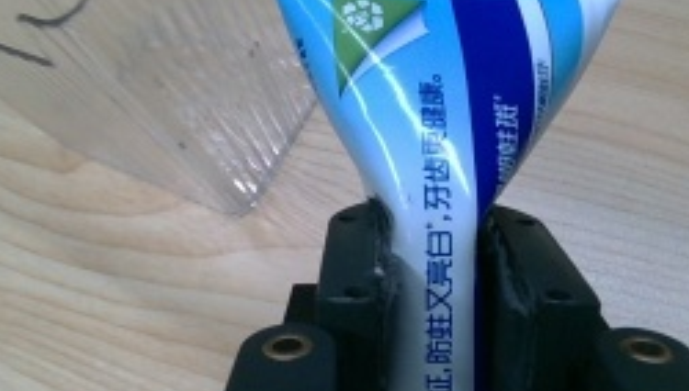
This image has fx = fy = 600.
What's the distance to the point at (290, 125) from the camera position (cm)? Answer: 22.7 centimeters
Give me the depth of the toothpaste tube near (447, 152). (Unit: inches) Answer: 3.5 inches
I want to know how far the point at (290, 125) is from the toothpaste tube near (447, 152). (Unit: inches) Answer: 5.7 inches
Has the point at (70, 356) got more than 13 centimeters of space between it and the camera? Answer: yes
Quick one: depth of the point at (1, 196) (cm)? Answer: 25.5 centimeters
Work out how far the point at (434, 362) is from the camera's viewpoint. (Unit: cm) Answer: 8.8 centimeters
